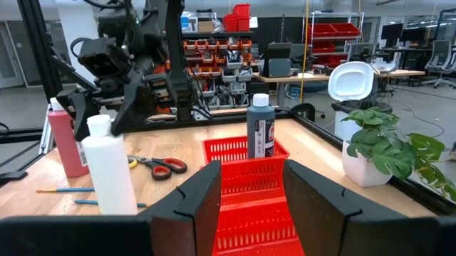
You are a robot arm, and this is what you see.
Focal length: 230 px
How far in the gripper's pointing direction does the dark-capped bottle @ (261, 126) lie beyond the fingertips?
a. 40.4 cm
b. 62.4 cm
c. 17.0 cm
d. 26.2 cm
d
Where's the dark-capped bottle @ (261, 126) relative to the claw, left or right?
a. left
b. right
b
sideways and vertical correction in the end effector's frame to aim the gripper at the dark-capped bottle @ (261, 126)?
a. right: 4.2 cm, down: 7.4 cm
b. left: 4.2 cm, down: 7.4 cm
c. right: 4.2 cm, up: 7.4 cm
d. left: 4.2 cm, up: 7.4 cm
a
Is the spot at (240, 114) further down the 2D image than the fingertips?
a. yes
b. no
b
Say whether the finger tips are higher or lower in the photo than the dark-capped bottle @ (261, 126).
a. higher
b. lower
b
